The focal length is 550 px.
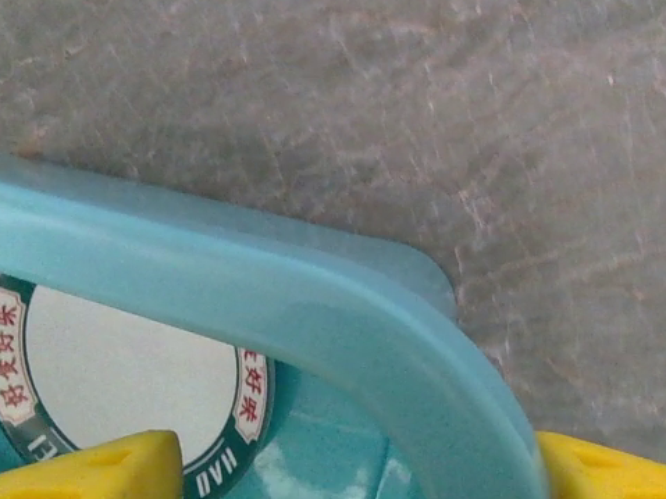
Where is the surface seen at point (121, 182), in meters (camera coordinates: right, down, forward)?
(-0.110, -0.035, 0.287)

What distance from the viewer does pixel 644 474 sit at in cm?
7.2

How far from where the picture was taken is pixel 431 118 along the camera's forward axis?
240 millimetres

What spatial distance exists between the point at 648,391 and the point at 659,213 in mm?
78

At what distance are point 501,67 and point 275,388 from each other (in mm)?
179

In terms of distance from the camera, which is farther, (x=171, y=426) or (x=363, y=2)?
(x=171, y=426)

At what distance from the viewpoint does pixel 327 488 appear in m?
0.273

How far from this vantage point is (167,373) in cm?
28.2

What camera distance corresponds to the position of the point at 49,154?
0.987 ft

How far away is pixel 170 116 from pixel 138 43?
40 mm

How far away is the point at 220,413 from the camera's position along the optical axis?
0.899ft

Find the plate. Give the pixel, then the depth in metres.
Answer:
(109, 369), 0.293 metres

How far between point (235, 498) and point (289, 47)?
0.759ft

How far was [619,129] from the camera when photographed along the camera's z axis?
219 mm

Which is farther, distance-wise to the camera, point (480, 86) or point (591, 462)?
point (480, 86)

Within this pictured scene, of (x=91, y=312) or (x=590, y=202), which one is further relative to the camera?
(x=91, y=312)

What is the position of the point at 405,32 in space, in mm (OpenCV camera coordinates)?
(32, -95, 238)

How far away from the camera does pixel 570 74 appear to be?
0.726ft
